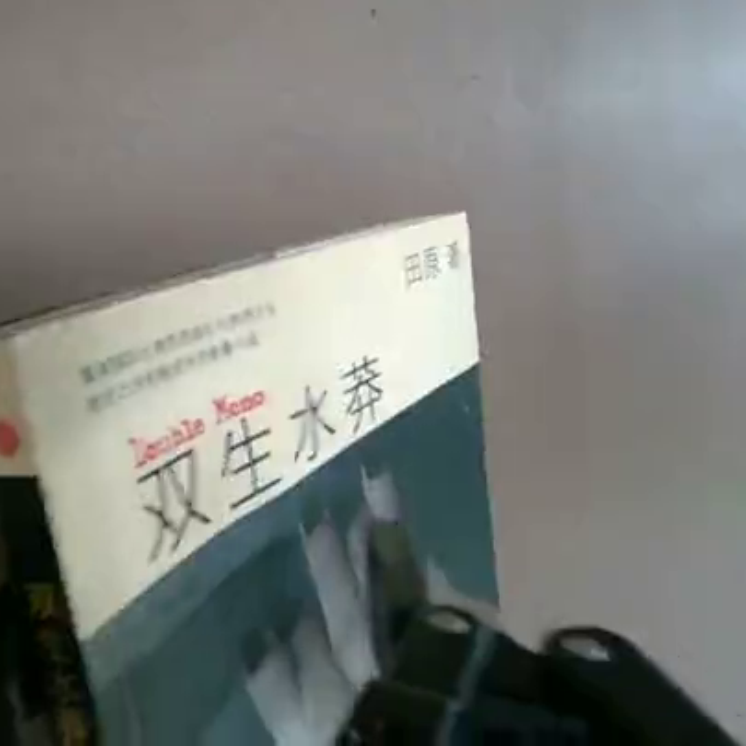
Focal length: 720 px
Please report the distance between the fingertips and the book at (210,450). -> 2.7 centimeters.
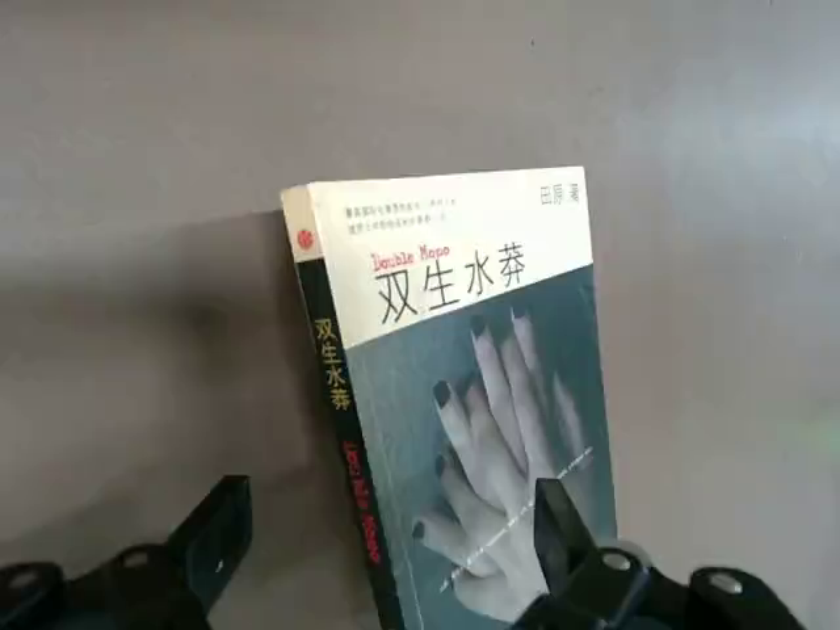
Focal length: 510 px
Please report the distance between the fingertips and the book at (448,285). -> 7.4 centimeters.
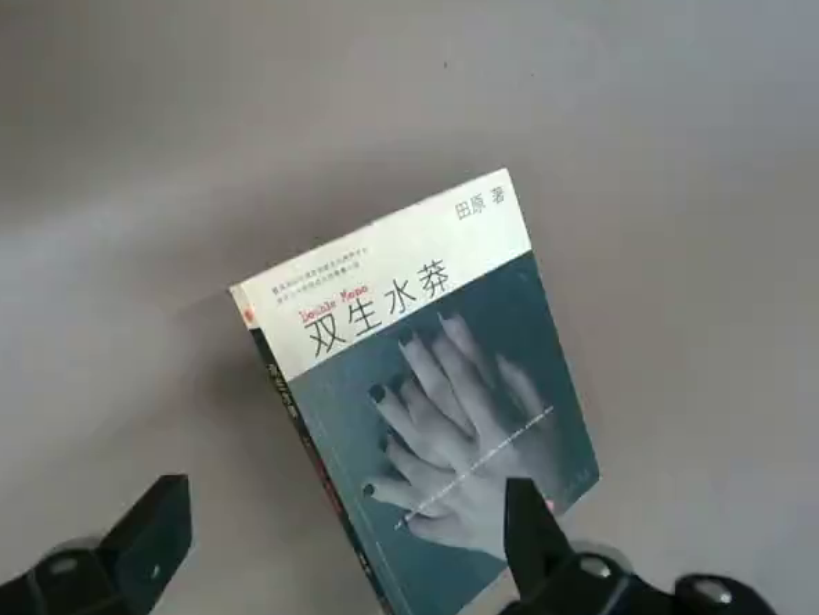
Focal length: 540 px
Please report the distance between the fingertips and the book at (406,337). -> 13.0 centimeters.
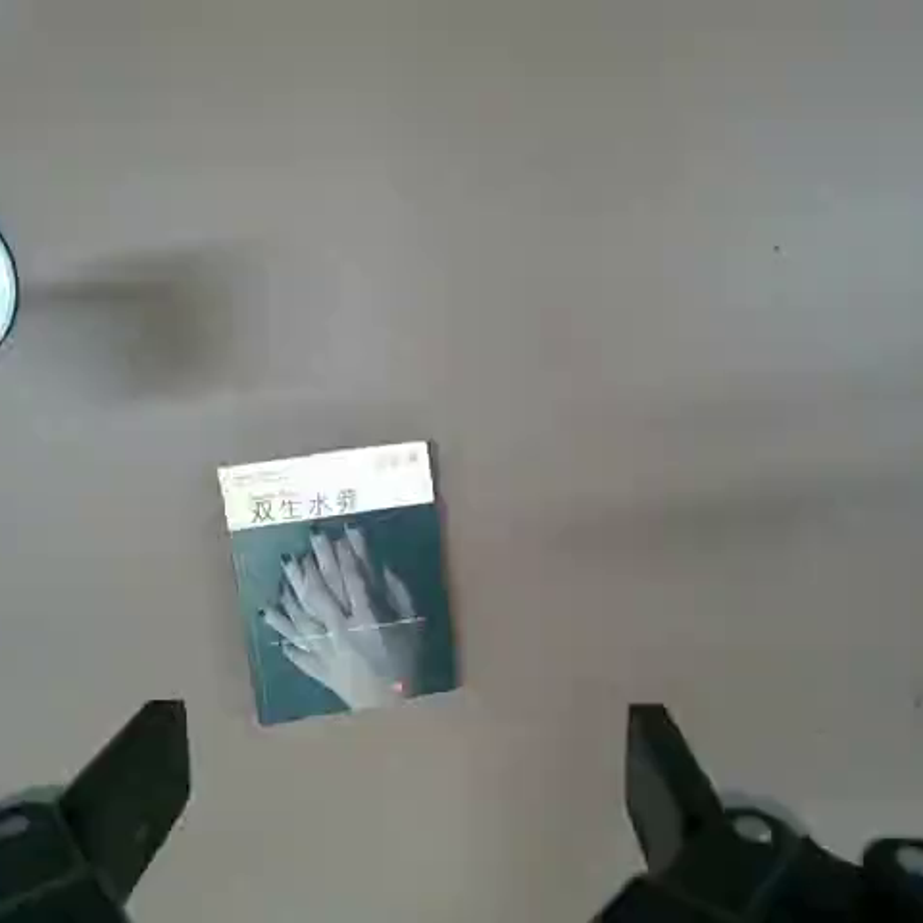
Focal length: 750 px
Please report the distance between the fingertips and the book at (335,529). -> 44.5 centimeters.
